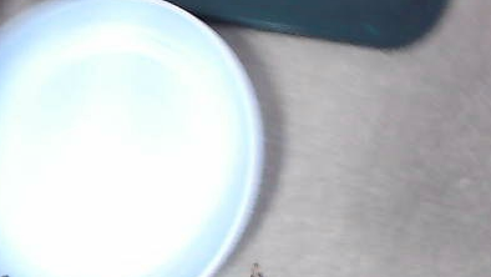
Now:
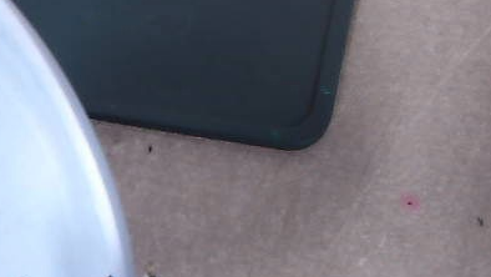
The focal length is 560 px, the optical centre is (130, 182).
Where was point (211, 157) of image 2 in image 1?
[291, 58]
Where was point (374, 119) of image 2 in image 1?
out of view
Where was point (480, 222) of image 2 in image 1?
out of view
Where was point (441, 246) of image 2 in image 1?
out of view
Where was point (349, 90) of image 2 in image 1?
out of view
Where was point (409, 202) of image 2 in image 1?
out of view
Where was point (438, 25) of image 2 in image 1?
out of view
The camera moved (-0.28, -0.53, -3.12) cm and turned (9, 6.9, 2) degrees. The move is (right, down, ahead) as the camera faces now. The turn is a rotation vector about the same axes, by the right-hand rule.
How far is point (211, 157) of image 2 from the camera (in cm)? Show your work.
Same point in image 1: (291, 58)
Lens distortion: small
With the camera's turn undone = (291, 58) rotated by (-9, -6.9, -2) degrees = (215, 146)
Parallax in y = 146 - 157 = -11 px
Pixels from centre = 146 - 182 = -36 px
Depth = (focal length · move down - pixels from centre · move ahead) / parallax = (560 · (-0.53) - (-36) · (-3.12)) / (-11) = (-296.8 - 112.32) / (-11) = -409.12 / (-11) = 37.2 cm
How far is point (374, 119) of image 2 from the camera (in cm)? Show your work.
Same point in image 1: out of view, so can't triangulate
Depth by eye ≈ 35.0 cm
